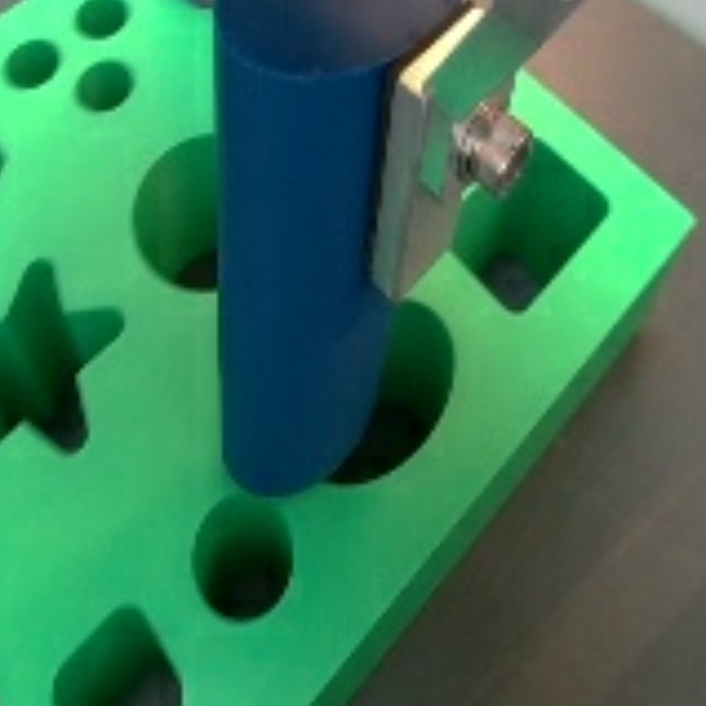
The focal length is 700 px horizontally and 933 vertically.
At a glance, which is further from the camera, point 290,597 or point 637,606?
point 637,606

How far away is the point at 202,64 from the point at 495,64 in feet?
0.553

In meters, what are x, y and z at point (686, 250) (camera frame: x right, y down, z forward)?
(0.137, -0.032, 0.298)

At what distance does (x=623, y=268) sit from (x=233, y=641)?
0.148m

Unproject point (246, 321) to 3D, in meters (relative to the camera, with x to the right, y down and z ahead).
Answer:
(-0.024, -0.005, 0.151)

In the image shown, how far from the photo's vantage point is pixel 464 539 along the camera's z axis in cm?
21.9

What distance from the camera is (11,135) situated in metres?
0.239

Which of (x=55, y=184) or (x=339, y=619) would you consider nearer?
(x=339, y=619)

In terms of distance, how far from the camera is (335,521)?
0.189 metres

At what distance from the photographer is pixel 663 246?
0.763ft

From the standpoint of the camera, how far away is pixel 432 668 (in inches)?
8.79

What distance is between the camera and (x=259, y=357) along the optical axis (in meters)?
0.154

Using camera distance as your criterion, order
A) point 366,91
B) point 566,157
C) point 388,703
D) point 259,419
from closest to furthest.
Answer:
point 366,91 < point 259,419 < point 388,703 < point 566,157

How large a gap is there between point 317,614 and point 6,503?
8.8 cm

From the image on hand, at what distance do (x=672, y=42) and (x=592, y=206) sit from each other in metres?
0.151

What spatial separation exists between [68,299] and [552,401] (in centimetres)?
14.9

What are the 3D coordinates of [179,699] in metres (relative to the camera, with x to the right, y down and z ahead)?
(-0.054, 0.080, 0.213)

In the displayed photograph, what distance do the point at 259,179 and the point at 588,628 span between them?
164mm

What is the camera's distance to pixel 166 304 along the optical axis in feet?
0.701

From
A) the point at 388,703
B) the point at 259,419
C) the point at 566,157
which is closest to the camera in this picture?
the point at 259,419

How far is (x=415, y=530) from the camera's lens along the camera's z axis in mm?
190

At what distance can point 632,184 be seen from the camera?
0.243m

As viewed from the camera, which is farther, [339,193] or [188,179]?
[188,179]
